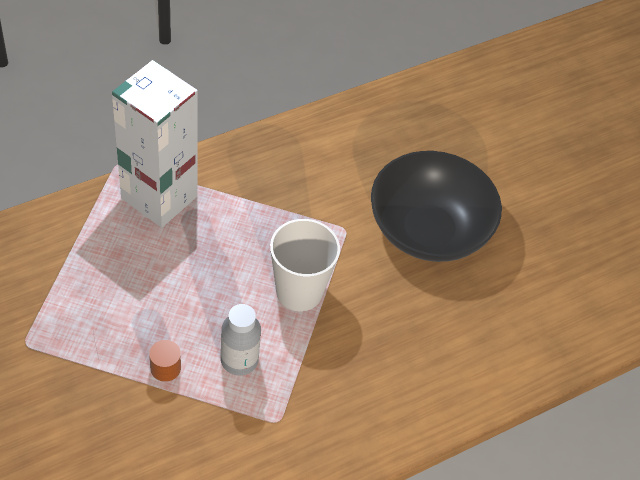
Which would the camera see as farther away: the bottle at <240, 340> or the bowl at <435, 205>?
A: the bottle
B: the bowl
B

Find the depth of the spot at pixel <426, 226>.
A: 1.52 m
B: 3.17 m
A

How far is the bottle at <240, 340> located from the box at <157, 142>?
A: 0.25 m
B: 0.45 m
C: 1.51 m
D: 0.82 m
A

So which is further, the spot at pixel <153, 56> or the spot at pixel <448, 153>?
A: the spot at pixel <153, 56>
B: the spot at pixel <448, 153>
A

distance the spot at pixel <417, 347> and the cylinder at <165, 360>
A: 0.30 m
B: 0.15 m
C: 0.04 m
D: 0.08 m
A

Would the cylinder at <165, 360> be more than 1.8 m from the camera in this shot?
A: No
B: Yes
A

